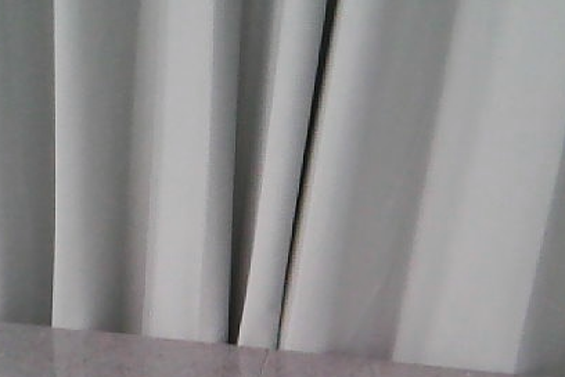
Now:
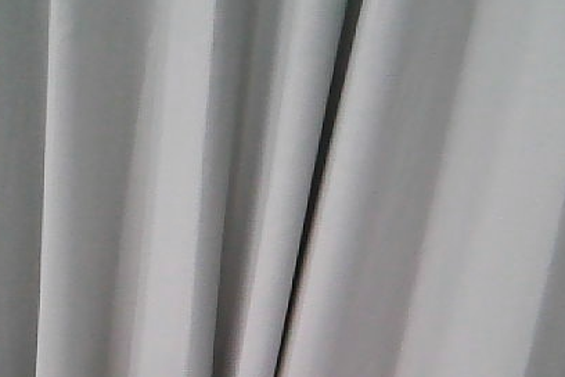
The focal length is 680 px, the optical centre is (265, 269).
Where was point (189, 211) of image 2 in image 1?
[202, 23]
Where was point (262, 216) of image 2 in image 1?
[278, 30]
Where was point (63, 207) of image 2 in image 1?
[73, 30]
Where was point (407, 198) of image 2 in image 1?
[429, 6]
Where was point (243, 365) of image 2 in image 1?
[263, 192]
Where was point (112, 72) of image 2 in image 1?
out of view
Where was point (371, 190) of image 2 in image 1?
out of view
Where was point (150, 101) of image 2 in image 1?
out of view
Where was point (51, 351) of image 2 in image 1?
[69, 189]
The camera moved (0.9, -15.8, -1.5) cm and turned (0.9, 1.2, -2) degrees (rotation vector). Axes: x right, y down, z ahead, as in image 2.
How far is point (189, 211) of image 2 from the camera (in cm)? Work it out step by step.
Same point in image 1: (202, 23)
Lens distortion: small
Corrected for the turn = (202, 23) rotated by (-0.9, -1.2, 2) degrees = (196, 32)
Shift in y = 32 - 211 = -179 px
Pixels from centre = 32 - 269 = -237 px
Depth = (focal length · move down - pixels from centre · move ahead) / shift = (680 · (-15.8) - (-237) · (-1.5)) / (-179) = (-10744 - 355.5) / (-179) = -11099.5 / (-179) = 62.0 cm
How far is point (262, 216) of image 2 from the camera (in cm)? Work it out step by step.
Same point in image 1: (278, 30)
Lens distortion: small
Corrected for the turn = (278, 30) rotated by (-0.9, -1.2, 2) degrees = (272, 42)
Shift in y = 42 - 216 = -174 px
Pixels from centre = 42 - 269 = -227 px
Depth = (focal length · move down - pixels from centre · move ahead) / shift = (680 · (-15.8) - (-227) · (-1.5)) / (-174) = (-10744 - 340.5) / (-174) = -11084.5 / (-174) = 63.7 cm
